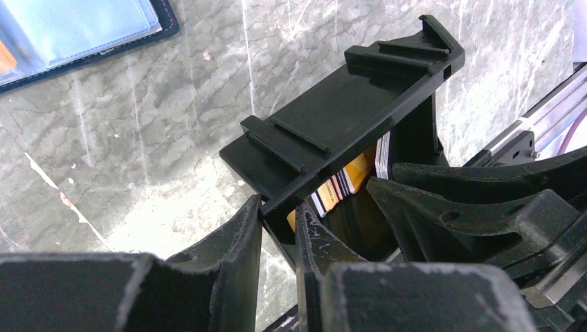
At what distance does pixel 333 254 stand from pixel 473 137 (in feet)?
1.141

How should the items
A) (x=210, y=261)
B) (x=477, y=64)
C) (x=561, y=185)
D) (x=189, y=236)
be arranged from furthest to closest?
(x=477, y=64), (x=189, y=236), (x=561, y=185), (x=210, y=261)

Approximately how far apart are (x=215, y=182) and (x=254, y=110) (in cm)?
6.0

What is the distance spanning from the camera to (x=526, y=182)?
139 mm

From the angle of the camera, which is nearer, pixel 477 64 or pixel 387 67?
pixel 387 67

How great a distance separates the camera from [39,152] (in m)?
0.164

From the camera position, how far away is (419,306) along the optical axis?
31 millimetres

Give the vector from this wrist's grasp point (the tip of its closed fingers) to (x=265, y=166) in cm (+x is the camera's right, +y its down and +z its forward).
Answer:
(-0.8, -1.8, 0.4)

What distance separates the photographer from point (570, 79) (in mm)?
441

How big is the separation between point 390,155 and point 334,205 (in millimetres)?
64

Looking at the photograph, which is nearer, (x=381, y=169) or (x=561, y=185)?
(x=561, y=185)

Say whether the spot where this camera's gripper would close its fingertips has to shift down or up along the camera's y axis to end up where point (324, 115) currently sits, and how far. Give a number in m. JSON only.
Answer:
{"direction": "up", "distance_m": 0.047}

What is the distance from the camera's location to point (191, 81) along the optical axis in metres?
0.193

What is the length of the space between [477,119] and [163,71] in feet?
1.120

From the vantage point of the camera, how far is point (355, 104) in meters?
0.166

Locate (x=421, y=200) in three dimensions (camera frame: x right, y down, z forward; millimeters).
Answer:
(71, 18, 165)

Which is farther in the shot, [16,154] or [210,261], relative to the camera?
[16,154]

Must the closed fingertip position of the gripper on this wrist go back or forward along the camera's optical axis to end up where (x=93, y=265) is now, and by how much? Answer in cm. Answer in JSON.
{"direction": "back", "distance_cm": 11.6}

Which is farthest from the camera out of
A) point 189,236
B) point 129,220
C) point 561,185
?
point 189,236

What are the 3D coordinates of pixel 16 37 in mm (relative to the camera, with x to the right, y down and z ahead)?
(-132, -63, 142)

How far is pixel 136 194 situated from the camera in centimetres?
19.2

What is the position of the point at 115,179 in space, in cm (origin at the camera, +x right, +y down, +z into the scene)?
(-11.0, 0.7, 18.5)

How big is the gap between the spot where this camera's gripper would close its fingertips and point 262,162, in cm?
2.4

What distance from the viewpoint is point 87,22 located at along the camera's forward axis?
0.499 ft

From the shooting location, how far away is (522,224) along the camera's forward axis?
0.334 feet

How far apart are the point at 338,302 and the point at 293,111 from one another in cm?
15.4
